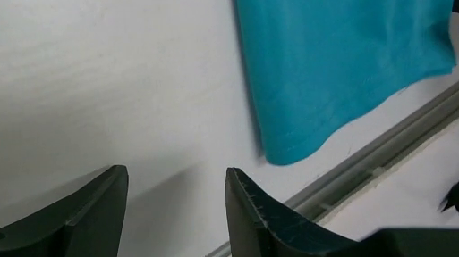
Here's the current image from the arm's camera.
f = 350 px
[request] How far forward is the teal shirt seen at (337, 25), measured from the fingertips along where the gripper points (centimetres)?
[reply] 9.4 cm
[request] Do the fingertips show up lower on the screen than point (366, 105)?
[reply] yes
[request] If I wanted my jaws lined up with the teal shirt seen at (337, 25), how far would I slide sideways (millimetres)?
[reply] right 91 mm
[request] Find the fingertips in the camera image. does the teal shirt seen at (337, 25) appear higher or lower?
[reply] higher
